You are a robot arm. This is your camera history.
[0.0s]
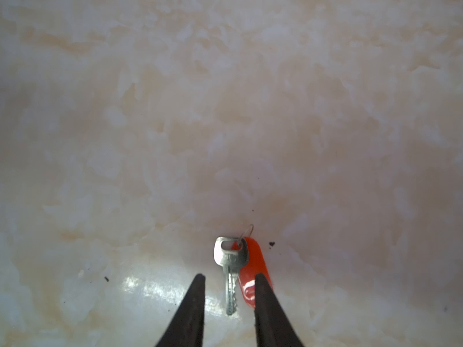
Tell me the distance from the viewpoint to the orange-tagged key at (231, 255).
14.1 centimeters.
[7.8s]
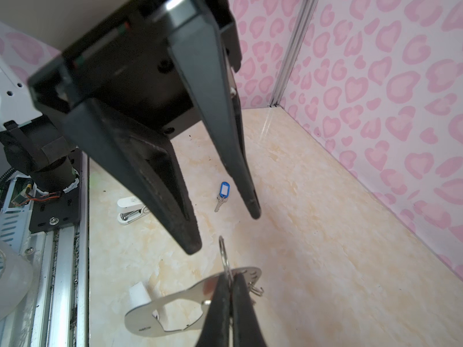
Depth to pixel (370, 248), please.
45.0 centimeters.
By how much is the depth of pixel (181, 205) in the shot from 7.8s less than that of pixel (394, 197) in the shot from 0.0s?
4.4 centimeters.
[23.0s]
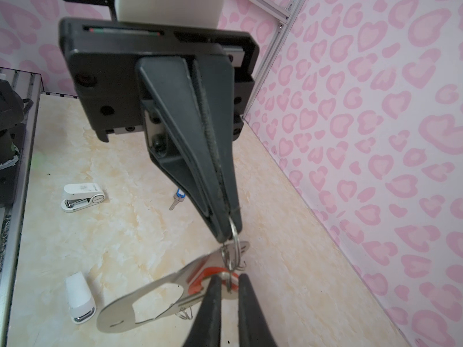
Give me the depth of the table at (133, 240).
36.5 centimeters.
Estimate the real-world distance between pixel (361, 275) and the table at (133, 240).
64.0 centimeters.
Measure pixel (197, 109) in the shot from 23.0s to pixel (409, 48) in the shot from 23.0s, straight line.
66.9 centimeters.
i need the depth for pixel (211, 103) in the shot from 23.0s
9.0 centimeters.
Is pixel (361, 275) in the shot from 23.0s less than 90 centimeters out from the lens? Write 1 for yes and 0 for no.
1
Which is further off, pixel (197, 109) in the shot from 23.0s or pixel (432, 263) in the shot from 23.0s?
Pixel (432, 263) in the shot from 23.0s.
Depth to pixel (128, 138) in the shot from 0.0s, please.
14.3 centimeters.
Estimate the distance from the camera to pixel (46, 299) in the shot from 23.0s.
26.7 centimeters.
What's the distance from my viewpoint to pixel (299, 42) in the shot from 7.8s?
74.3 centimeters.
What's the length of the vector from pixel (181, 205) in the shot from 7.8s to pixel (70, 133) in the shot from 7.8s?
5.9 centimeters.
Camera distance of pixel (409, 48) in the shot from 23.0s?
49.3 centimeters.
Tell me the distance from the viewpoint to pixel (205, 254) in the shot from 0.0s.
14.2 centimeters.
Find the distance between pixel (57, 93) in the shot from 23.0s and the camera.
59.5 centimeters.
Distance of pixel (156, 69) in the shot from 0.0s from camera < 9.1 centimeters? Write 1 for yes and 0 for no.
0
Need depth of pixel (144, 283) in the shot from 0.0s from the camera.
13.8 centimeters.
